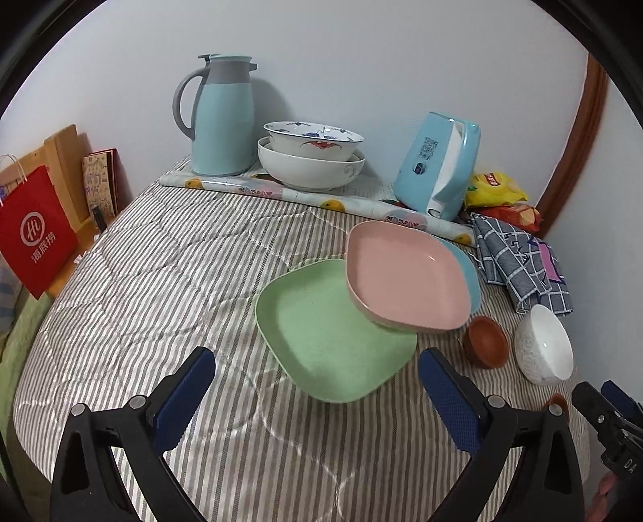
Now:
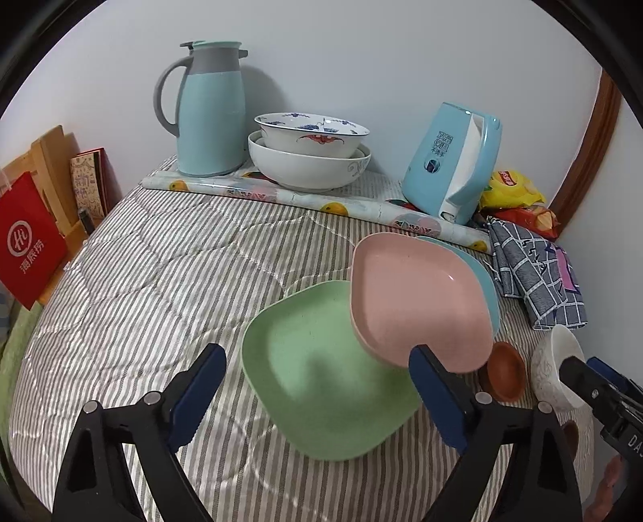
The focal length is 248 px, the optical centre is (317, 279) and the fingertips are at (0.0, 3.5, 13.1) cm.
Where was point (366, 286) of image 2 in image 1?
[360, 265]
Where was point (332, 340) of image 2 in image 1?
[332, 307]
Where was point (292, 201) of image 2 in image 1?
[296, 198]
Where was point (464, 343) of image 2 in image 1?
[446, 311]
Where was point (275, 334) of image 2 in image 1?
[283, 302]
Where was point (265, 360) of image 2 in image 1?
[274, 323]
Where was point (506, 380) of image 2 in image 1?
[490, 350]
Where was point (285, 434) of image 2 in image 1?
[293, 381]
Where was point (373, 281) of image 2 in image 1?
[365, 261]
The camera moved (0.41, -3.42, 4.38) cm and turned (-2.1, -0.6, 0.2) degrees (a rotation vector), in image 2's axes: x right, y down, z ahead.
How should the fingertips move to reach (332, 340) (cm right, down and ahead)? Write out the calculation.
Match in image 1: (332, 307)
Lens distortion: small
Without the rotation = (332, 307) rotated by (2.1, 0.6, -0.2) degrees = (335, 298)
Parallax in y = 298 - 340 = -42 px
Pixels from centre = 298 - 279 = 19 px
Depth = (focal length * move down - pixels from centre * move ahead) / parallax = (248 * (-3.42) - 19 * 4.38) / (-42) = (-848.16 - 83.22) / (-42) = -931.38 / (-42) = 22.2 cm
Right of the camera = (x - centre x) * depth / focal length = (332 - 317) * 22.2 / 248 = 1.3 cm
Down from the camera = (y - centre y) * depth / focal length = (340 - 279) * 22.2 / 248 = 5.5 cm
From the fingertips = (right, down, depth) - fingertips = (1.3, 5.5, 22.2) - (0.0, 3.5, 13.1) = (1.3, 2.0, 9.1) cm
Would closing now pinch that exact spot? no
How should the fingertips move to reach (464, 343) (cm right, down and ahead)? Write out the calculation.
Match in image 1: (446, 311)
Lens distortion: too large to triangulate
Depth by eye ~ 18.8 cm
Right of the camera ~ 13.2 cm
Down from the camera ~ 5.8 cm
From the fingertips = (right, down, depth) - fingertips = (13.2, 5.8, 18.8) - (0.0, 3.5, 13.1) = (13.2, 2.3, 5.7) cm
Would closing now pinch that exact spot? no
